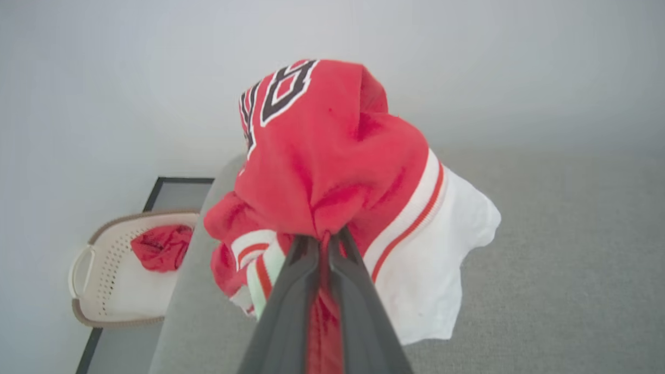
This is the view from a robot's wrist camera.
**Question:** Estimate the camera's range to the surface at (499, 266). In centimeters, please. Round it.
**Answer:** 28 centimeters

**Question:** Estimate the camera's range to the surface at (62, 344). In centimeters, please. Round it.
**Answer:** 53 centimeters

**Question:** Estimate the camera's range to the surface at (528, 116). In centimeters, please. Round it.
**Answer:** 49 centimeters

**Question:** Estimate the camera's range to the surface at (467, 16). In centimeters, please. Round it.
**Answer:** 35 centimeters

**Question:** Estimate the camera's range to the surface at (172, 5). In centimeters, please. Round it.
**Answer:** 37 centimeters

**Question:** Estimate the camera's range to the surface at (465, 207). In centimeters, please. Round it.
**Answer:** 13 centimeters

